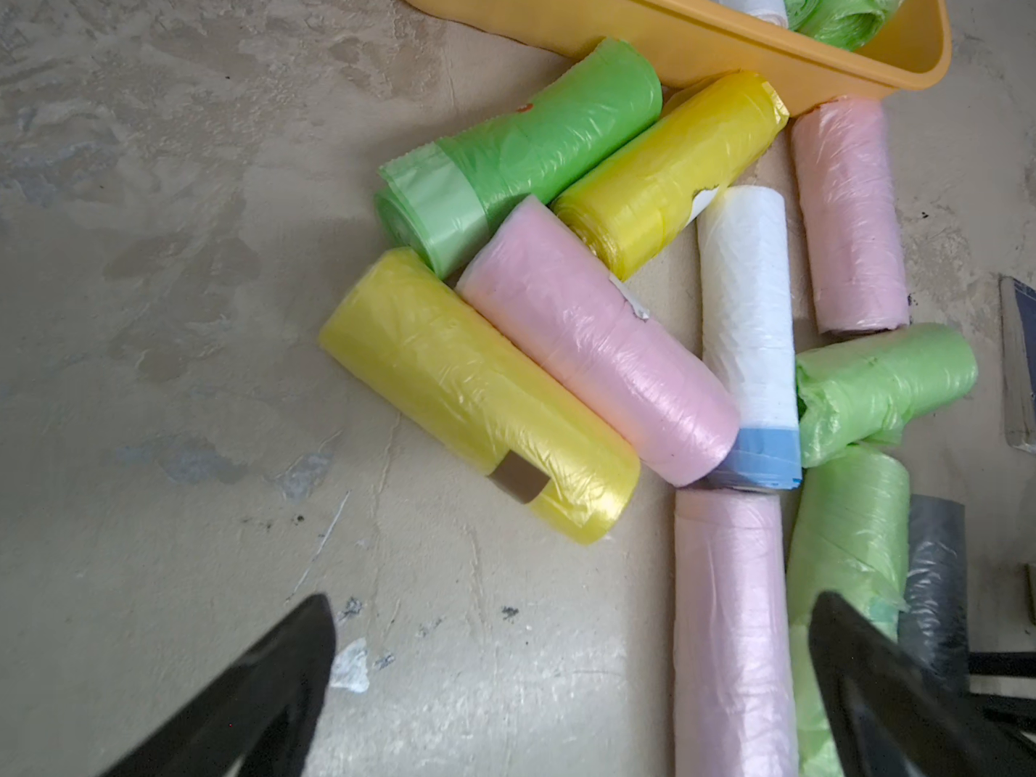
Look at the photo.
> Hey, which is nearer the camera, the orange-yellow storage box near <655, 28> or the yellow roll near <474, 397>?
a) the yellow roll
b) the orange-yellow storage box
a) the yellow roll
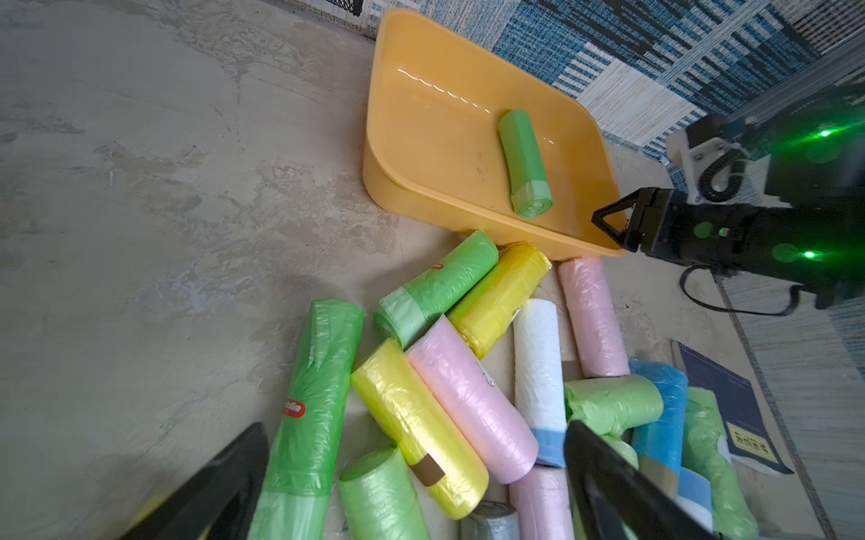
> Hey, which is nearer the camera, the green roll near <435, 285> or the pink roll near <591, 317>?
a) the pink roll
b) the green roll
b) the green roll
